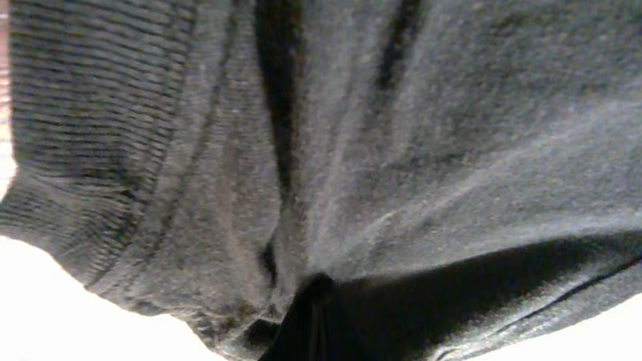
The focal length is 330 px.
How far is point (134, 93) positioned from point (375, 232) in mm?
68

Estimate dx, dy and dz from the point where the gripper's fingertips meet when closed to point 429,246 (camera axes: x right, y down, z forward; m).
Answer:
(0.036, -0.013, 0.009)

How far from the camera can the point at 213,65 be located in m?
0.063

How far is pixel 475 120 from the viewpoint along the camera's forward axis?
3.05 inches

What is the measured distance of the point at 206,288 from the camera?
0.305ft

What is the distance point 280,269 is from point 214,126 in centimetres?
4.6

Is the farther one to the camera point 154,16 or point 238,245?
point 238,245

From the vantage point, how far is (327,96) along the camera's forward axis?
7.0 centimetres

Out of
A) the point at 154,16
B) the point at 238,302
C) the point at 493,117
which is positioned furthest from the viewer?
the point at 238,302

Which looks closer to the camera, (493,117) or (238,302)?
(493,117)

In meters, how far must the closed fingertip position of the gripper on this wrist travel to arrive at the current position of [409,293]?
0.043

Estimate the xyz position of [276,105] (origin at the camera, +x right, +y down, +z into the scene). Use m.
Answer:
(-0.010, -0.016, 0.070)

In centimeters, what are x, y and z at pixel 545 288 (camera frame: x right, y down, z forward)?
(8.4, 4.0, 12.1)

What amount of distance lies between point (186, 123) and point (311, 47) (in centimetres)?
3.0

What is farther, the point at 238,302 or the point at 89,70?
the point at 238,302

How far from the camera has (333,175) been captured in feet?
0.268

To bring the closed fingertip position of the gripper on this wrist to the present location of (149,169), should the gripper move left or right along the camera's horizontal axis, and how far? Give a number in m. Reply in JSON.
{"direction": "left", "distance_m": 0.037}

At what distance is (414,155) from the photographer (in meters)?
0.082

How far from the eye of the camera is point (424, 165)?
83 mm

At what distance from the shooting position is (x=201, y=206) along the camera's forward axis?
7.9cm

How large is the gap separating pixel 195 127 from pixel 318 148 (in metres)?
0.027

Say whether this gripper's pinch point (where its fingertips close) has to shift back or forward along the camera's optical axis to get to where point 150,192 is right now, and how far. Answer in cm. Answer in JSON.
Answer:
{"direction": "back", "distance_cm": 2.0}

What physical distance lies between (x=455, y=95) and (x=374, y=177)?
0.090 feet

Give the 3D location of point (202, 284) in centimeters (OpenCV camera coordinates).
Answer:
(-3.4, 2.9, 9.2)

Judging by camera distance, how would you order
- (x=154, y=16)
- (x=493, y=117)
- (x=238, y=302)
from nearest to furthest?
(x=154, y=16), (x=493, y=117), (x=238, y=302)

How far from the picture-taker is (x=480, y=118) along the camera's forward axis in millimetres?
77

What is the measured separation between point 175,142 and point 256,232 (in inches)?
1.19
